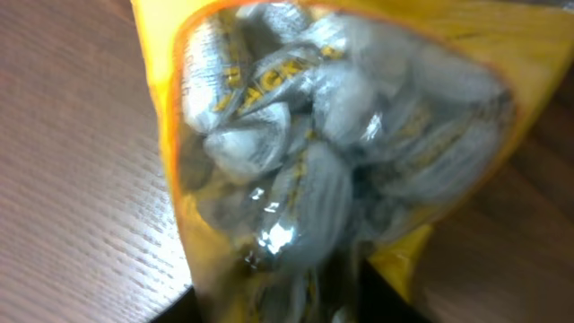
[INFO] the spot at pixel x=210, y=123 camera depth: 85 millimeters
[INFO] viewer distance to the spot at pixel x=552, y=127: 101 millimeters
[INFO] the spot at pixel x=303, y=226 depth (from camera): 71 millimeters
